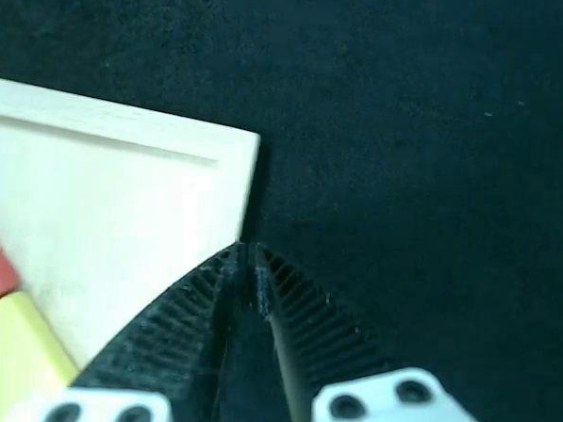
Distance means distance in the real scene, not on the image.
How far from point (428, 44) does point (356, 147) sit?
4.0 centimetres

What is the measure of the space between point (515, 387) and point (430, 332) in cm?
3.5

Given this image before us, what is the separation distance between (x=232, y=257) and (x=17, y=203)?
72 mm

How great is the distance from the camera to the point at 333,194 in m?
0.138

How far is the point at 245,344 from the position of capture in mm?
141

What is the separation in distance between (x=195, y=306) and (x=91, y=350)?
0.059 meters

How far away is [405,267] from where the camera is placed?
140 mm

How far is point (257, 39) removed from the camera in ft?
0.440

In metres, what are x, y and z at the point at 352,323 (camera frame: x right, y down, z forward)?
(0.016, 0.025, 0.097)

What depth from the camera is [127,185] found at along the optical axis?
5.32 inches

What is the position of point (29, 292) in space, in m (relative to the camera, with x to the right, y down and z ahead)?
(-0.080, 0.026, 0.138)

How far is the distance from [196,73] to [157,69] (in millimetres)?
12

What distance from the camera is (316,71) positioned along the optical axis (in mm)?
135

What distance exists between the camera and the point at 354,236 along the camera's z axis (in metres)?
0.139

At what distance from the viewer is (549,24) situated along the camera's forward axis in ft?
0.447

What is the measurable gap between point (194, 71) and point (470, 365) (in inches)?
5.15

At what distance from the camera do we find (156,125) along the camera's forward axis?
13.3 cm

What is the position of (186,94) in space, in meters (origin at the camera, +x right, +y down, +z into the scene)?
(-0.030, -0.037, 0.135)
